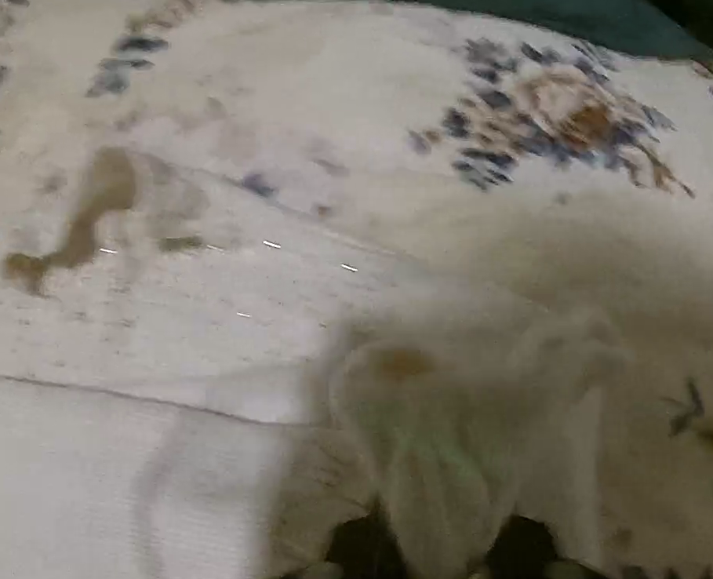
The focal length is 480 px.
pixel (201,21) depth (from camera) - 386 mm
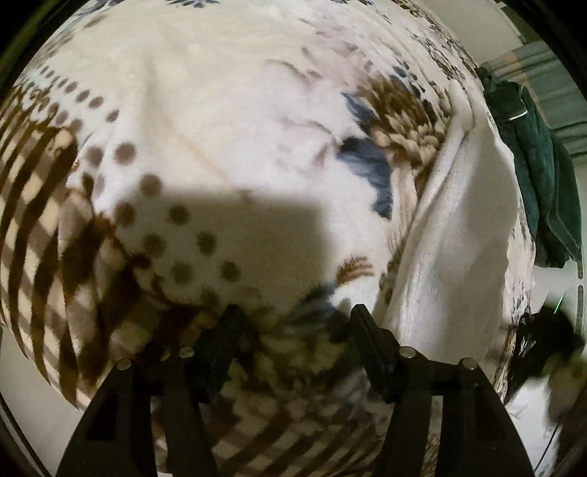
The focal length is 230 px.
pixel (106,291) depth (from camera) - 77 mm
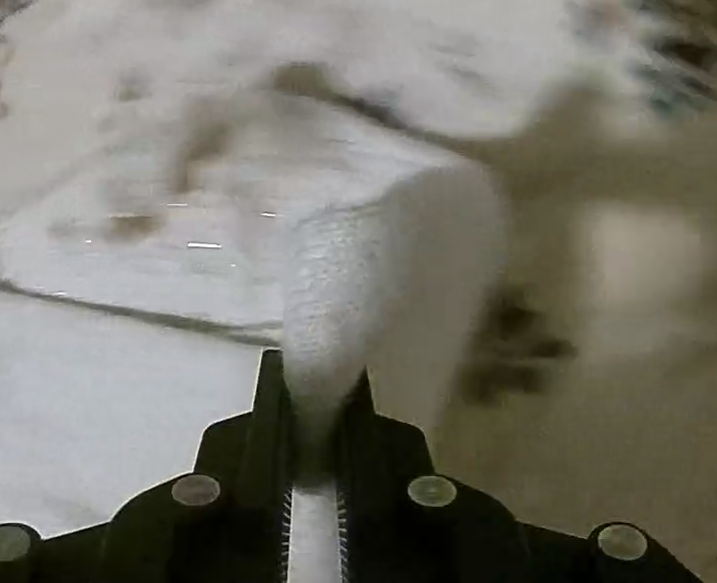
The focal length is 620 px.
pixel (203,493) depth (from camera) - 87 mm
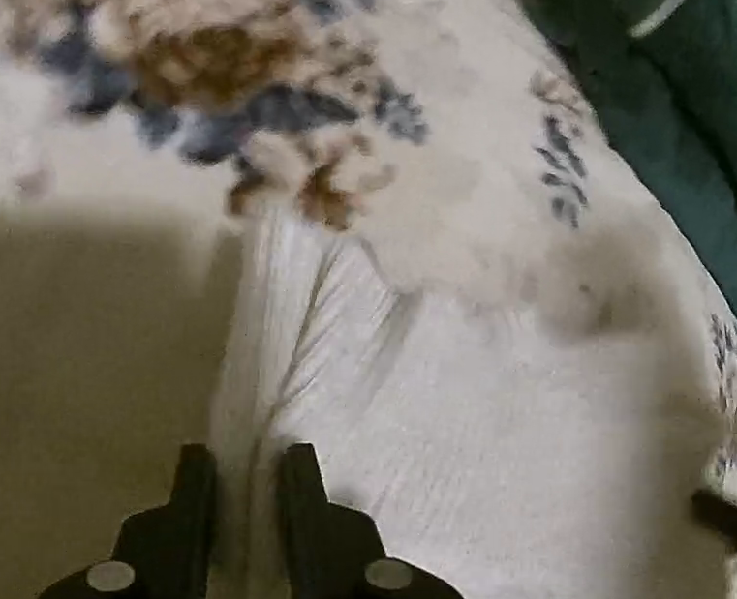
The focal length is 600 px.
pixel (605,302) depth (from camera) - 354 mm
